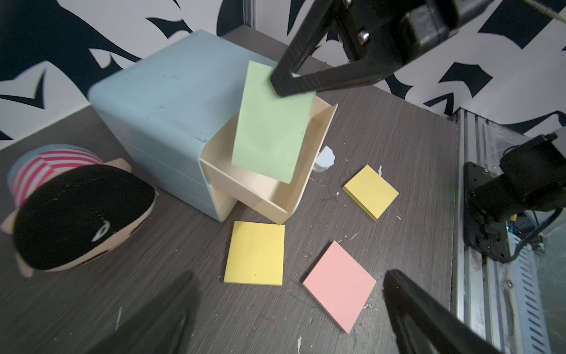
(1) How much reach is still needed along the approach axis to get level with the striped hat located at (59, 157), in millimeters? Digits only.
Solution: 165
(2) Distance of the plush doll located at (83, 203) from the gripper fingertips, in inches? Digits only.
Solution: 9.3
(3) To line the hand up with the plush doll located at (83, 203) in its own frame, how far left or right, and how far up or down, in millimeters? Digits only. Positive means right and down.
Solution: -209, 31
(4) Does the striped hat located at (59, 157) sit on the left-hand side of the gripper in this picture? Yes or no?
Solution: Yes.
